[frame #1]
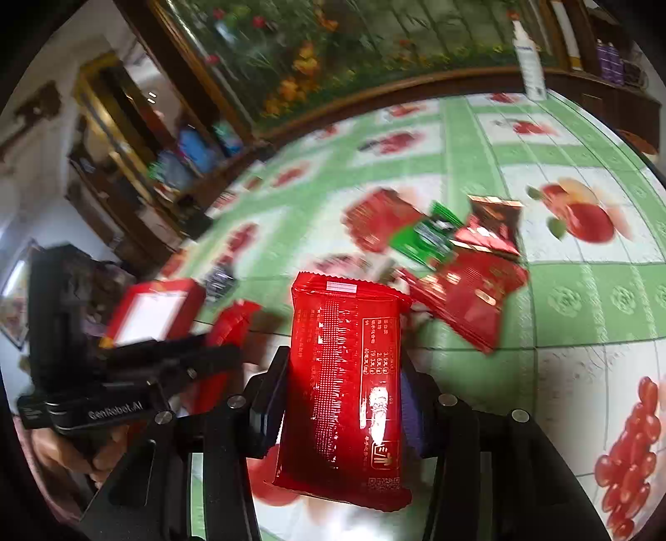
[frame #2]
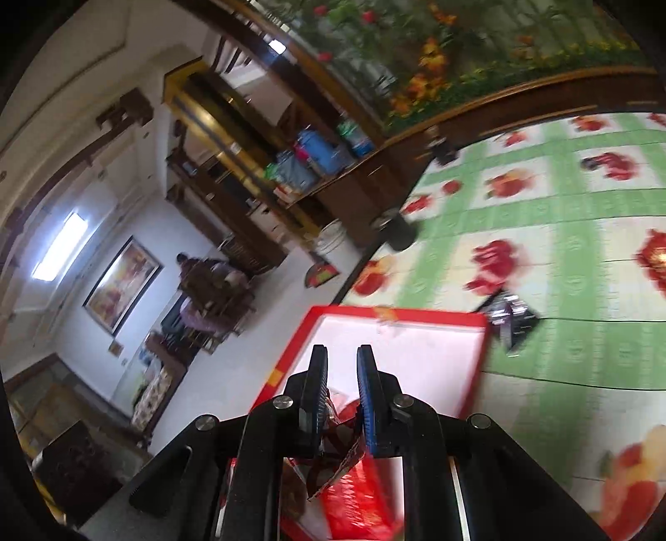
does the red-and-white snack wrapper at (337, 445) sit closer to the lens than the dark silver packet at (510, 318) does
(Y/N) Y.
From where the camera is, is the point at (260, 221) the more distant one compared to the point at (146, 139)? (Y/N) Y.
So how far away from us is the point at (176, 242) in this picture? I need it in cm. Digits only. 418.5
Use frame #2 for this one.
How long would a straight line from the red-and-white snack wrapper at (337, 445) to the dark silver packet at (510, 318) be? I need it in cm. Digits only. 18.7
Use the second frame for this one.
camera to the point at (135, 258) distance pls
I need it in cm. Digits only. 366.9
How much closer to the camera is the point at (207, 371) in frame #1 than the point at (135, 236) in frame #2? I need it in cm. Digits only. 353.0
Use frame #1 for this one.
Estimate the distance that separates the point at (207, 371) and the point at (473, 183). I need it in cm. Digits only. 26.5
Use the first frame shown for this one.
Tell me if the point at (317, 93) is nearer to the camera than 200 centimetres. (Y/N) Y.
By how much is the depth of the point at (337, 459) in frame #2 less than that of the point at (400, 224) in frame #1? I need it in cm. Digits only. 10.9
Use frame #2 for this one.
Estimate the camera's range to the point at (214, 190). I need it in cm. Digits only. 330.6
